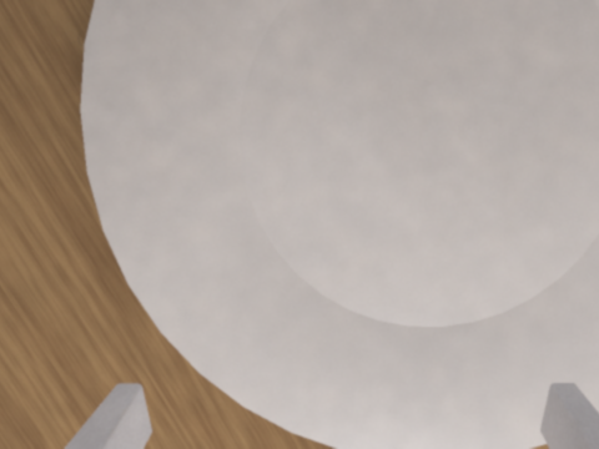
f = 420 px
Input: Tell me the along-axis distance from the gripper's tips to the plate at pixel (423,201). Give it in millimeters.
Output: Approximately 70 mm.
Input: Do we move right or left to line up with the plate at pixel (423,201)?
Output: Right.
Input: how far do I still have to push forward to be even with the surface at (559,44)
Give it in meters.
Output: Approximately 0.079 m.
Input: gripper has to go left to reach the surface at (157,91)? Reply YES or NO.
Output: YES.
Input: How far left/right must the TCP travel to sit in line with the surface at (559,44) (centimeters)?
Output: 7.8 cm right.
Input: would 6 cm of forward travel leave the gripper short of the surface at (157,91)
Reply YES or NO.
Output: YES.
